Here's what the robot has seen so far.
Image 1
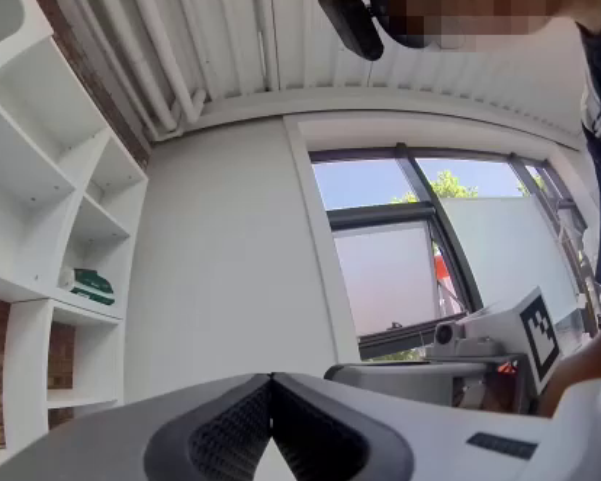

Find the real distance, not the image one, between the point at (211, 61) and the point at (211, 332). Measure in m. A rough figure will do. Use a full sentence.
The point at (211, 61) and the point at (211, 332) sit about 1.9 m from each other.
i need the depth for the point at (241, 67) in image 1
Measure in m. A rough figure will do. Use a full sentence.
The point at (241, 67) in image 1 is at a depth of 1.5 m.
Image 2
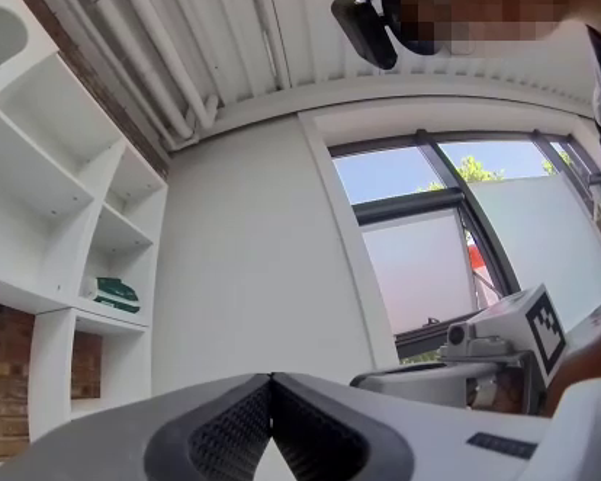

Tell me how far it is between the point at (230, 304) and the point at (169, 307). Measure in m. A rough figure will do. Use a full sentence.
distance from the point at (230, 304) to the point at (169, 307) is roughly 0.4 m
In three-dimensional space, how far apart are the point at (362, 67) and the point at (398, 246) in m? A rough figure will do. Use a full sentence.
The point at (362, 67) and the point at (398, 246) sit about 1.5 m from each other.
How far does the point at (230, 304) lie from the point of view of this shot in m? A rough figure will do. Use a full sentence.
The camera depth at the point at (230, 304) is 1.0 m.
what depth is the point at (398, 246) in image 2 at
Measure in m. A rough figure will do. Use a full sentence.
As far as I can tell, the point at (398, 246) in image 2 is 1.5 m from the camera.
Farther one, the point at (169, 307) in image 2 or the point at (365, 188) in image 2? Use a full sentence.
From the camera's viewpoint, the farther of the point at (169, 307) in image 2 and the point at (365, 188) in image 2 is the point at (365, 188) in image 2.
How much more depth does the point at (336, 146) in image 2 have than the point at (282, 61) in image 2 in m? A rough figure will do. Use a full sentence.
With the point at (282, 61) in image 2 set to zero depth, the point at (336, 146) in image 2 sits at 0.4 m.
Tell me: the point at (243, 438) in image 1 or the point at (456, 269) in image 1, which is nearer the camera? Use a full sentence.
Between the point at (243, 438) in image 1 and the point at (456, 269) in image 1, the one more in the foreground is the point at (243, 438) in image 1.
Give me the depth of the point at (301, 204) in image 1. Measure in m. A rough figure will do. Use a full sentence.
The z-distance from the camera to the point at (301, 204) in image 1 is 1.3 m.
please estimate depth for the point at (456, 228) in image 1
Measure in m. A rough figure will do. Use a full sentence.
Along the camera's viewing axis, the point at (456, 228) in image 1 is 1.7 m out.
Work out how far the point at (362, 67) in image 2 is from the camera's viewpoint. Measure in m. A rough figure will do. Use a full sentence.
The range from the camera to the point at (362, 67) in image 2 is 1.7 m.
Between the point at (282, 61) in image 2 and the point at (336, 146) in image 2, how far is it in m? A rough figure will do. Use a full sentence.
distance from the point at (336, 146) in image 2 to the point at (282, 61) in image 2 is roughly 0.8 m
